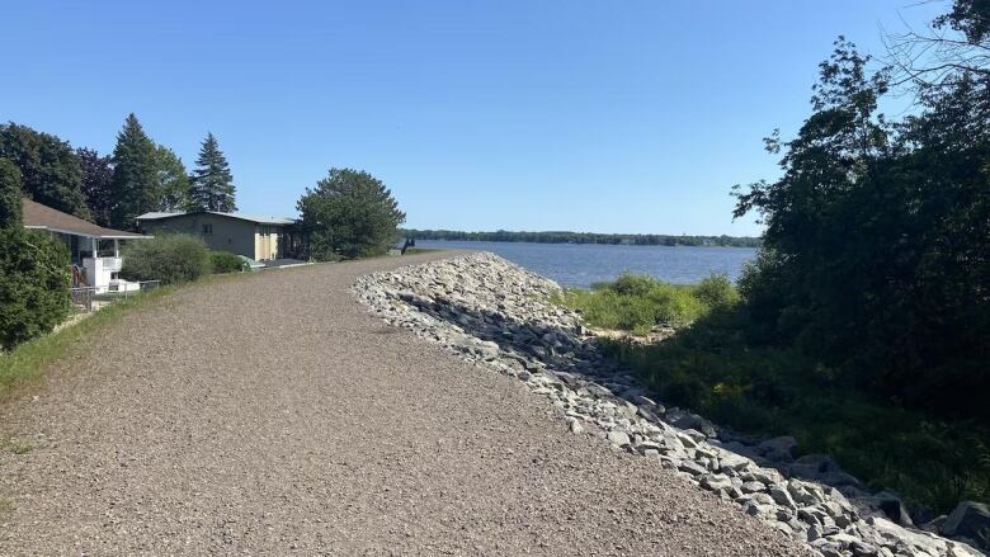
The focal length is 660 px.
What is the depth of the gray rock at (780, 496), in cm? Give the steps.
Opposite edges: (772, 484), (791, 508)
True size ≈ 27.7 cm
Size in pixels = √((791 - 772)² + (508 - 484)²) = 31 px
Distance = focal length × true size / size in pixels = 660 × 27.7 / 31 = 589.7 cm
